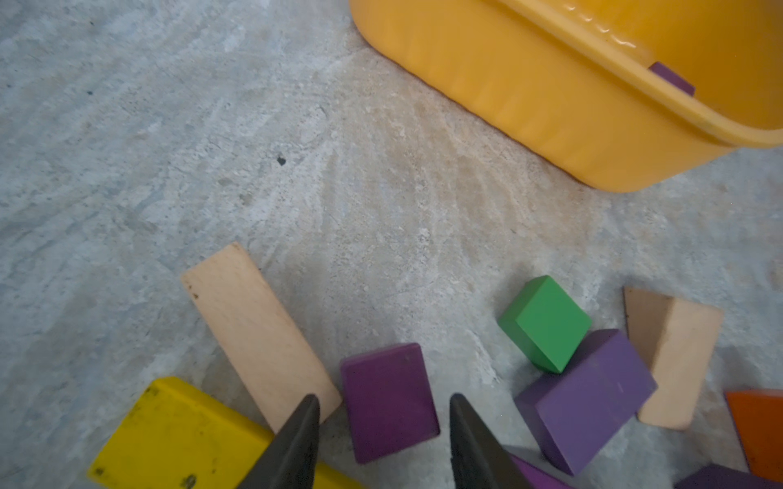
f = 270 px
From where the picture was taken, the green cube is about 125 millimeters away.
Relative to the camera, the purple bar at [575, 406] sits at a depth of 116 millimeters.
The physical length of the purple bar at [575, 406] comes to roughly 61 millimeters.
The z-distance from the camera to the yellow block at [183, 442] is 91 millimeters.
